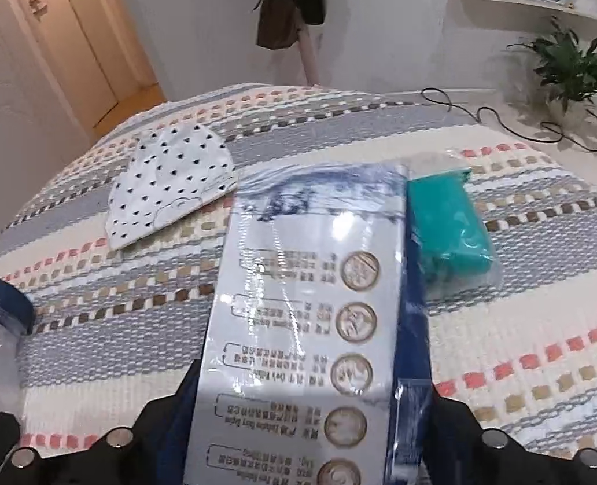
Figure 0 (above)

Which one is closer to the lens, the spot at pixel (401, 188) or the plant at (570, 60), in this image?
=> the spot at pixel (401, 188)
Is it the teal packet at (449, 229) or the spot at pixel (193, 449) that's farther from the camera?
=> the teal packet at (449, 229)
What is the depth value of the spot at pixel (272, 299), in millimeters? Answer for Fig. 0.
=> 98 millimeters
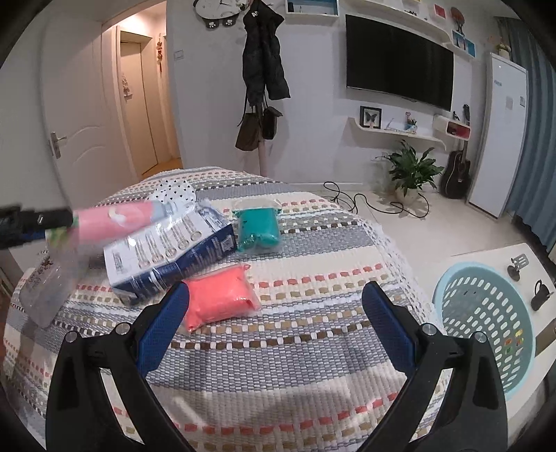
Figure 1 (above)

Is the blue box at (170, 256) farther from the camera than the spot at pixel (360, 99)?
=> no
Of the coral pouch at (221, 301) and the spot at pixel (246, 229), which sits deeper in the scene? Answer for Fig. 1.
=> the spot at pixel (246, 229)
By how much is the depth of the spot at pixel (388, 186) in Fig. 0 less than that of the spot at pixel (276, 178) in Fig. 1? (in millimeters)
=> 1644 millimeters
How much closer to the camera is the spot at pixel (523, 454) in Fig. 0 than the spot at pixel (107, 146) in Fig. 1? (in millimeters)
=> 1408 millimeters
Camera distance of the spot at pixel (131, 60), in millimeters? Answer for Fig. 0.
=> 2600 millimeters
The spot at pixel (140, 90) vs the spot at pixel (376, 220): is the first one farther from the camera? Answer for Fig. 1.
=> yes
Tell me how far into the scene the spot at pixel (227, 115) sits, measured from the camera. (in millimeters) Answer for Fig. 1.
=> 1426 millimeters
